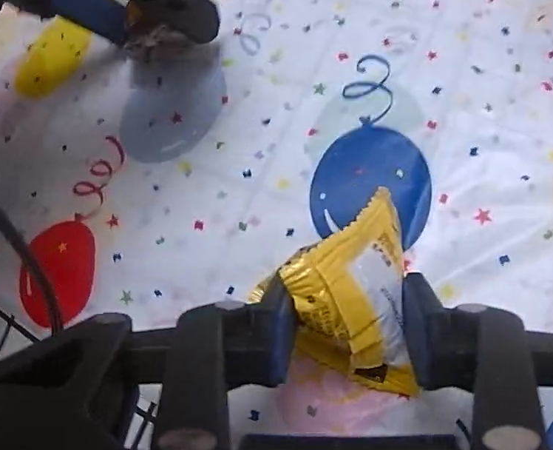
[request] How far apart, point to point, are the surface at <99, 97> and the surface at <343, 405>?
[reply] roughly 17.1 centimeters
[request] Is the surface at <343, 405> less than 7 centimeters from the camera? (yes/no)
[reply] No.
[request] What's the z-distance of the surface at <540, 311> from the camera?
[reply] About 17.0 centimeters.
